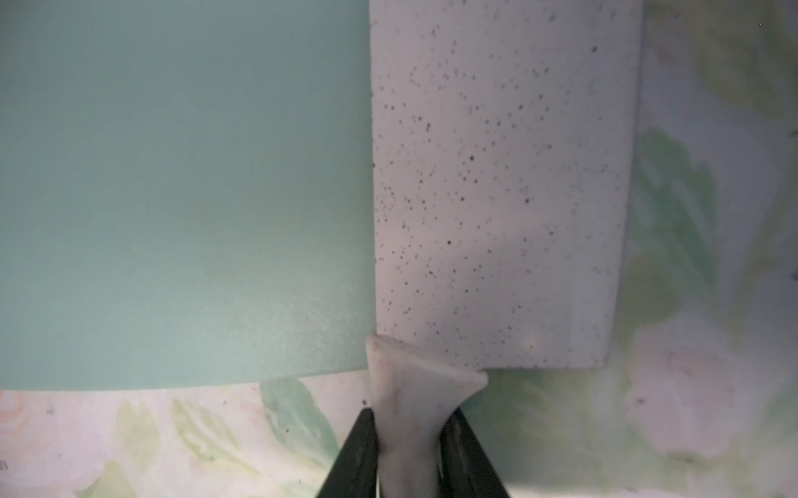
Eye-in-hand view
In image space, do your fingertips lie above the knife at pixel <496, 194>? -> No.
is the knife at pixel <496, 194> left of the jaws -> No
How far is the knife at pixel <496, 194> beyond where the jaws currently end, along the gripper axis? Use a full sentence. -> Only counting the approach direction, the knife at pixel <496, 194> is forward of the fingertip plane by 1.7 centimetres.
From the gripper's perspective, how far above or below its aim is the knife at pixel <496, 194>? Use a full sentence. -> The up/down offset of the knife at pixel <496, 194> from the tool axis, in the gripper's own frame, is 6.7 centimetres up.
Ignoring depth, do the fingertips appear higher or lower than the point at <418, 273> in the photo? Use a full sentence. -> The fingertips are lower in the photo.
